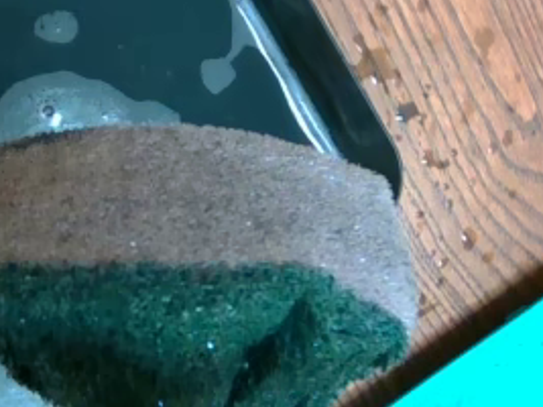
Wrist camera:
From the viewpoint of this photo, the point at (x=434, y=212) is 33cm away.
Of the point at (x=450, y=263) and the point at (x=27, y=336), the more distant from the viewpoint is the point at (x=450, y=263).
The scene depth at the point at (x=462, y=173) is 34cm.
The nearer to the camera, of the point at (x=385, y=74) and the point at (x=216, y=161), is the point at (x=216, y=161).
Seen from the camera, the point at (x=271, y=155) lies at a depth of 8cm.
A string stretched from the point at (x=216, y=161) to the point at (x=434, y=212) would measure 27cm.
